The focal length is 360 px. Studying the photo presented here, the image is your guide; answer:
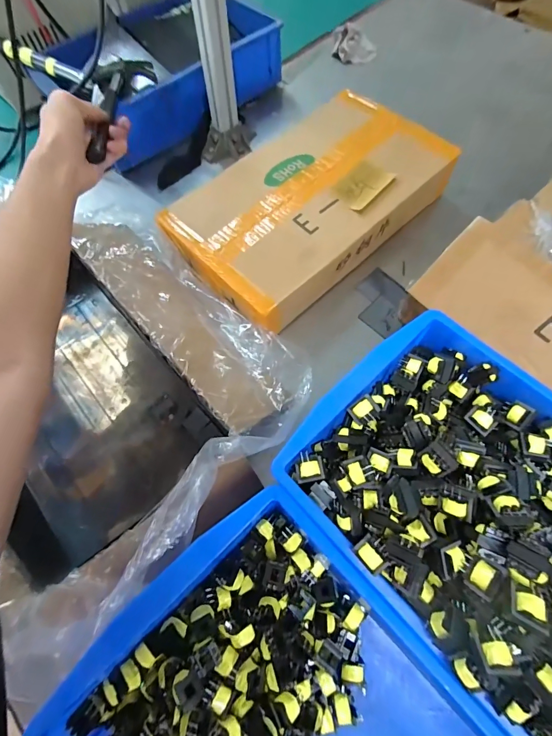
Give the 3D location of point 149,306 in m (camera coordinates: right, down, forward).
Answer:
(-0.141, -0.069, 0.399)

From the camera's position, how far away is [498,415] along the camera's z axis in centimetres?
34.1

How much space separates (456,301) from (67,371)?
1.490 feet

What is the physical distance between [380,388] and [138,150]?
1.767 feet

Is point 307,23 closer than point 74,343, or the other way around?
point 74,343

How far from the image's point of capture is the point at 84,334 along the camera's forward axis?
46.4 cm

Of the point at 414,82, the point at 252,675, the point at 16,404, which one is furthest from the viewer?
the point at 414,82

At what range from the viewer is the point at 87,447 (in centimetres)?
40.4

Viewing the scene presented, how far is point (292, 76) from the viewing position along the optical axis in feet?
2.172

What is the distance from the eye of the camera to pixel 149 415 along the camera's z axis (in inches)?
15.97

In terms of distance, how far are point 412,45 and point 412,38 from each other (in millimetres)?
16

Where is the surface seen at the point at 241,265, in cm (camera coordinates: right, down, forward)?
(-4.0, -11.9, 41.7)

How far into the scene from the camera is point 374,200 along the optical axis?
1.452 ft

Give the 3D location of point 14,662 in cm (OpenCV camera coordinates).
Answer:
(-18.7, 21.1, 25.7)

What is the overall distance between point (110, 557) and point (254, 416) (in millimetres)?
166

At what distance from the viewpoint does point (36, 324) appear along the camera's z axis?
26.3 cm

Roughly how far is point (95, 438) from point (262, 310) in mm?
240

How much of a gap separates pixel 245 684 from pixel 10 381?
274 mm

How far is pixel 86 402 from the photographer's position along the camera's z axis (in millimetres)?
424

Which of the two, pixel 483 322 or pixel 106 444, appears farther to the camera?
pixel 106 444

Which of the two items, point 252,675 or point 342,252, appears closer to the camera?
point 252,675

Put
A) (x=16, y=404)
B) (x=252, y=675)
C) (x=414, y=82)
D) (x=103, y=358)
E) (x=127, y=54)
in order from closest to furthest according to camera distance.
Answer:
(x=16, y=404)
(x=252, y=675)
(x=103, y=358)
(x=127, y=54)
(x=414, y=82)

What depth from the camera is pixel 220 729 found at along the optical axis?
0.821 ft
